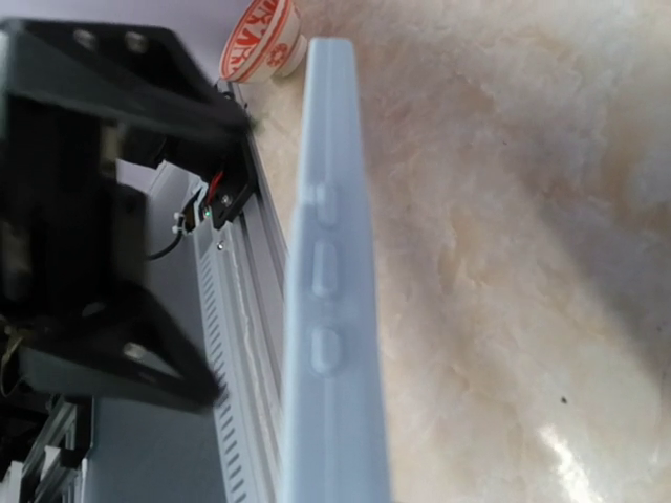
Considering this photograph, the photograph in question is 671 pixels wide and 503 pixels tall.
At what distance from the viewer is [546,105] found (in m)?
0.26

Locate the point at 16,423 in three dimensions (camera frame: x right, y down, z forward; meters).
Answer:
(-2.027, 1.110, 3.065)

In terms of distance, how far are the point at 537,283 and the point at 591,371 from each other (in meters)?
0.05

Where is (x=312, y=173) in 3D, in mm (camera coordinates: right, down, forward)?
(-3, -13, 90)

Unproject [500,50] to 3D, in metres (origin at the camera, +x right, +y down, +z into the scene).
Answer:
(0.103, -0.122, 0.305)

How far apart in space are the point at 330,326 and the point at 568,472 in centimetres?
17.7

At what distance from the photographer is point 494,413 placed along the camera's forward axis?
230mm

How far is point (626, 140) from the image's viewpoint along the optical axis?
221 mm

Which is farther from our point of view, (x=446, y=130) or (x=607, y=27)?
(x=446, y=130)

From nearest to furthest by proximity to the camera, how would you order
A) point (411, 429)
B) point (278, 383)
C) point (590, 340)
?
point (590, 340), point (411, 429), point (278, 383)

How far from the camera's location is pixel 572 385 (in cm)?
20.6

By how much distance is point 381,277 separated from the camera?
1.064 ft

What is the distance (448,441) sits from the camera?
0.24m

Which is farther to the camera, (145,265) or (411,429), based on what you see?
(411,429)

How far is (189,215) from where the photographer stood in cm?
63.3

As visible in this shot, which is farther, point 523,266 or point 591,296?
point 523,266

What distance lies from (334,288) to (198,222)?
0.55m

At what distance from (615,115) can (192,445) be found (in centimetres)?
39.9

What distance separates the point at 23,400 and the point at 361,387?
3.86 metres

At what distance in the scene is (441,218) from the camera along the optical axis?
11.81 inches

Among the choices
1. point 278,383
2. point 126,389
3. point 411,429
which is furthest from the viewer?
point 278,383

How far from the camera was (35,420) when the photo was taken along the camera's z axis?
10.263 feet

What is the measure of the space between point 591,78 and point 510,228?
0.288 ft
